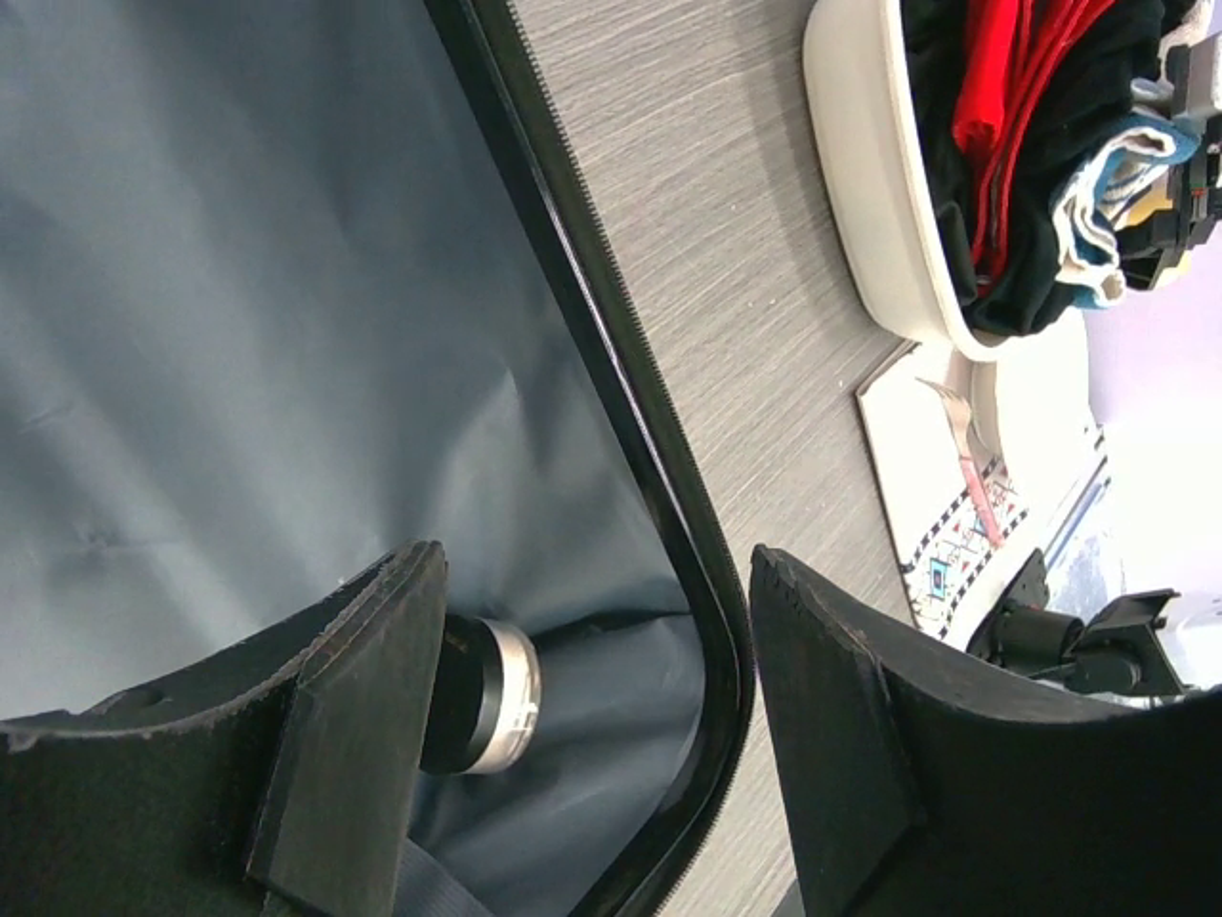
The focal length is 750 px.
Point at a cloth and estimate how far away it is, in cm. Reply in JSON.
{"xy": [1148, 144], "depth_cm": 41.7}
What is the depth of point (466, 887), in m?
0.280
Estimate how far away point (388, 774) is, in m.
0.110
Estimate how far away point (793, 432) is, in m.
0.491
